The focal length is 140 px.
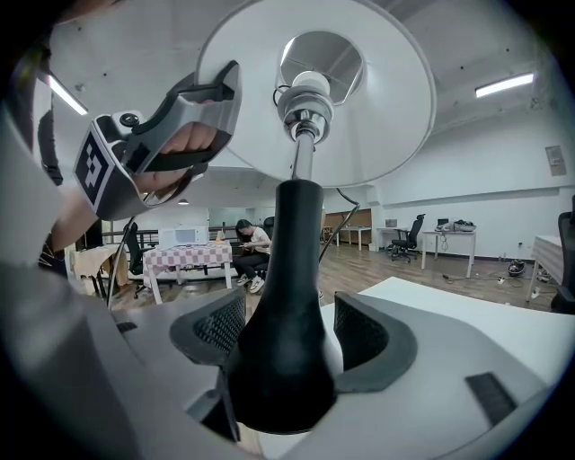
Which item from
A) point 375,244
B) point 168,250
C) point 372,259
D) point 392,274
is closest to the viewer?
point 168,250

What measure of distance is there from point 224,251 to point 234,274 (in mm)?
1085

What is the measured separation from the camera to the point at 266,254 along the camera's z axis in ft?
6.534

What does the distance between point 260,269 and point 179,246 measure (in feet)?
3.747

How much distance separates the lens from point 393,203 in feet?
11.674

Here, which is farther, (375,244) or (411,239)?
(375,244)

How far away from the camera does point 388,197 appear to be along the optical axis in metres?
3.683

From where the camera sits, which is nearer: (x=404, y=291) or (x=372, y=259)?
(x=404, y=291)

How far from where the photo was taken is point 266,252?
196.4cm

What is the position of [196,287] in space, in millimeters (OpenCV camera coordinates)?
(-1550, 1045, 1912)

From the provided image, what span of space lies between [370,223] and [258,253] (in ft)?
13.353

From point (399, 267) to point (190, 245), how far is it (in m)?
3.688

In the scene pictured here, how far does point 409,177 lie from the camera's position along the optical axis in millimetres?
2996

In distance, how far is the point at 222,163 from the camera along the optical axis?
2.422m

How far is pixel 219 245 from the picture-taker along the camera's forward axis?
1.601 meters

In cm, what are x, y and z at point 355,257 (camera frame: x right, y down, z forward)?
(181.8, 89.3, 346.1)

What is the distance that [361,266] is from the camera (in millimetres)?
2715
